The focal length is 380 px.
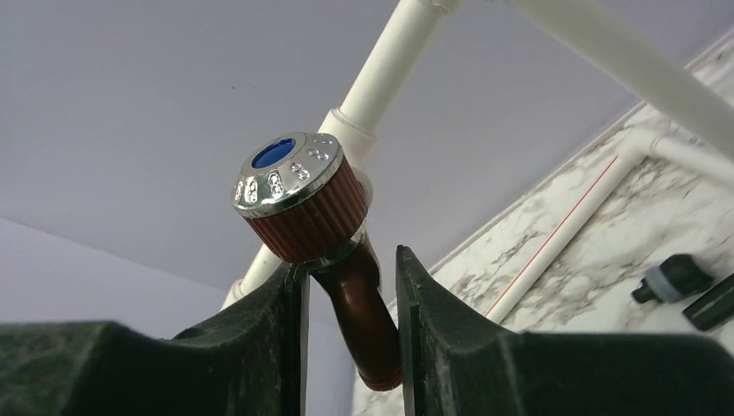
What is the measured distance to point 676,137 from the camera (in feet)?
1.382

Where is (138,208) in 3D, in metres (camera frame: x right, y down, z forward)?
(-0.449, -0.003, 0.723)

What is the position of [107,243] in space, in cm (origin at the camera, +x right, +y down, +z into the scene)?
(-57.1, 7.2, 81.1)

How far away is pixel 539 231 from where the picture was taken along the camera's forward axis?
57.5 centimetres

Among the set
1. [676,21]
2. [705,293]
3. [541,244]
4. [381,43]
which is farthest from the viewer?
[541,244]

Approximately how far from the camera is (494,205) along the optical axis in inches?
26.31

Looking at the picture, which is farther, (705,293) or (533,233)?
(533,233)

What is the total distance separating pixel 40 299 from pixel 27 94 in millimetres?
412

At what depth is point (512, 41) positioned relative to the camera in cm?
46.9

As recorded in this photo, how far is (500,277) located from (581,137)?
0.248 metres

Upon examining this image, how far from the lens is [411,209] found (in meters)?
0.690

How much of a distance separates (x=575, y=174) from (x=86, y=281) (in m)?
0.955

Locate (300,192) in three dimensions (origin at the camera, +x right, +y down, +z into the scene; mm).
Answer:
(-20, -5, 112)

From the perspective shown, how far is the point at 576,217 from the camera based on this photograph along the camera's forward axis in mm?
508

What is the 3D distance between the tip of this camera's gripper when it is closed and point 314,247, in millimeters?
32

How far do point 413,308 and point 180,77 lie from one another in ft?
1.812

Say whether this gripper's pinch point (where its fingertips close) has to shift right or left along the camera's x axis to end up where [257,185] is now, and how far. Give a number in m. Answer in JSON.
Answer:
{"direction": "left", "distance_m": 0.030}

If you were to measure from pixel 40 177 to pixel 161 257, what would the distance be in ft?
0.883

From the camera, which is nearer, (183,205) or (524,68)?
(524,68)

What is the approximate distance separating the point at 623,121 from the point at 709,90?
335 mm

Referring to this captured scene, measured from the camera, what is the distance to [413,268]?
122mm

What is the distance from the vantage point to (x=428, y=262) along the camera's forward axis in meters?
0.801

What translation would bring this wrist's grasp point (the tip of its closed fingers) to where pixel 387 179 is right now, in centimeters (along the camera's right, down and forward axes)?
(3.6, -7.0, 49.5)

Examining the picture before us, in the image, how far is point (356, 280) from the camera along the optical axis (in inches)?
4.21

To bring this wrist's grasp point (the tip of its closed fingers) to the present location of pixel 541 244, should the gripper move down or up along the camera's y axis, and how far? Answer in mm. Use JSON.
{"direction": "down", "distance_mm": 33}

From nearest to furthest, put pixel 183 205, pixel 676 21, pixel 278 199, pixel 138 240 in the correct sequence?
pixel 278 199 < pixel 676 21 < pixel 183 205 < pixel 138 240

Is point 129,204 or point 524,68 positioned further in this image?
point 129,204
